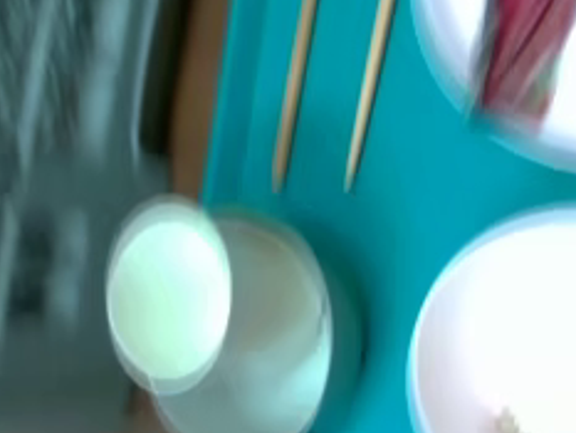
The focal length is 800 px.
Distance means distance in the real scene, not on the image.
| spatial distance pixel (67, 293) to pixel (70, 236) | 33 mm |
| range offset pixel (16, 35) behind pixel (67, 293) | 106 mm |
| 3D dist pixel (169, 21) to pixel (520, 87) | 215 mm |
